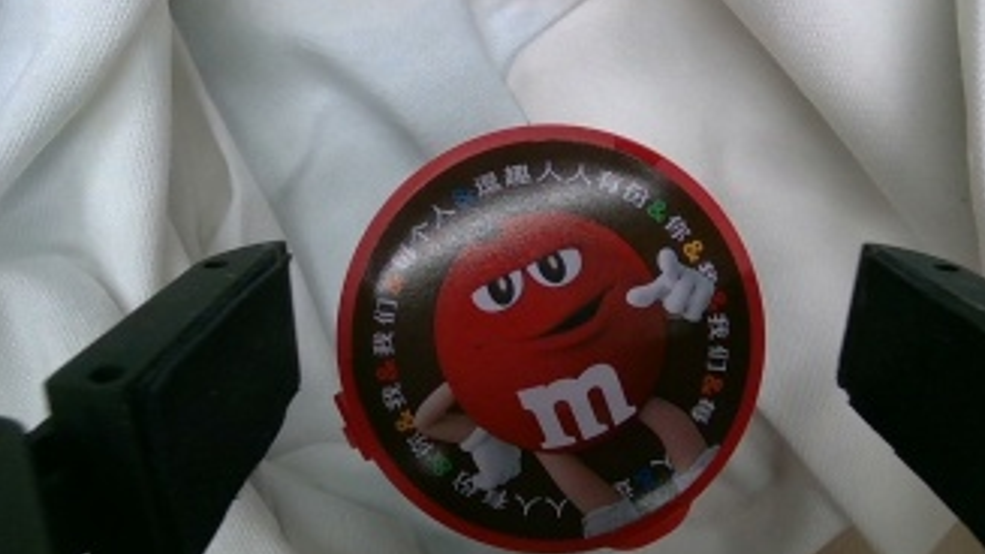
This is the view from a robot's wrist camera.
[INFO] the red round tin grasp width: 6.2 centimeters
